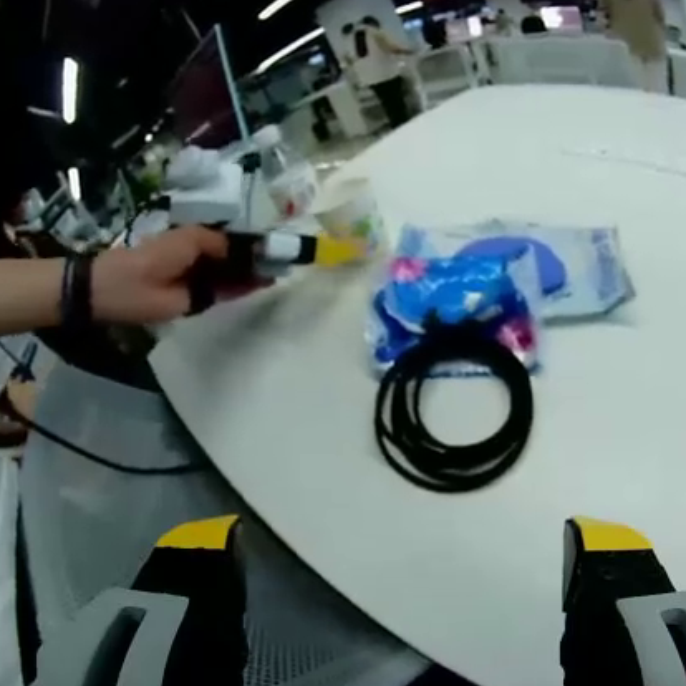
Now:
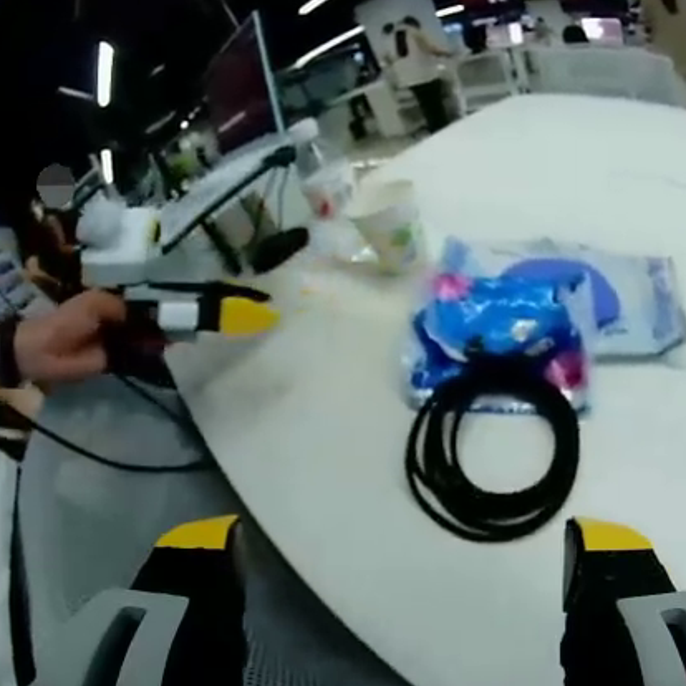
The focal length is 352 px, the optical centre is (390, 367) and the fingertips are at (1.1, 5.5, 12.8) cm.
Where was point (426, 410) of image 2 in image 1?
[390, 379]
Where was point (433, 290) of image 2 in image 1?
[390, 273]
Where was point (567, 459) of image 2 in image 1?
[522, 414]
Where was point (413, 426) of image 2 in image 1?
[379, 395]
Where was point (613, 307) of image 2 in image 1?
[560, 275]
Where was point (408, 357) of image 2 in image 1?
[370, 333]
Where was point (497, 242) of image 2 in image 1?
[451, 227]
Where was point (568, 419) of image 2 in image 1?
[521, 377]
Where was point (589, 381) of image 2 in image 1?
[538, 342]
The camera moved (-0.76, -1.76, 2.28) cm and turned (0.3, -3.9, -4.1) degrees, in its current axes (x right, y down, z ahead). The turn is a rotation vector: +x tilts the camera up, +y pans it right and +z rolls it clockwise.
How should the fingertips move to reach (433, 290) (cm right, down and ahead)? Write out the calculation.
In image 1: (390, 273)
Lens distortion: too large to triangulate
Depth ~ 26.0 cm
Right of the camera = (x - centre x) * depth / focal length = (433 - 390) * 26.0 / 352 = 3.2 cm
Down from the camera = (y - centre y) * depth / focal length = (290 - 367) * 26.0 / 352 = -5.7 cm
Offset = (right, down, depth) - fingertips = (3.2, -5.7, 26.0) - (1.1, 5.5, 12.8) = (2.1, -11.2, 13.2) cm
Between the fingers? no
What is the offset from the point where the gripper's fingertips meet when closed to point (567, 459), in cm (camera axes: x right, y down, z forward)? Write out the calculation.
In image 1: (522, 414)
Lens distortion: too large to triangulate
Depth ~ 17.0 cm
Right of the camera ~ 9.6 cm
Down from the camera ~ 5.0 cm
Offset = (right, down, depth) - fingertips = (9.6, 5.0, 17.0) - (1.1, 5.5, 12.8) = (8.5, -0.5, 4.2) cm
Between the fingers? no
